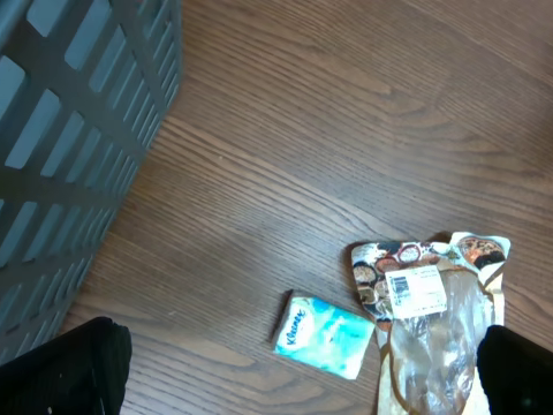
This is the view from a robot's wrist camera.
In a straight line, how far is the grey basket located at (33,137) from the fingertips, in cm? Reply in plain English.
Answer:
From the fingertips, the distance to the grey basket located at (33,137) comes to 11.5 cm.
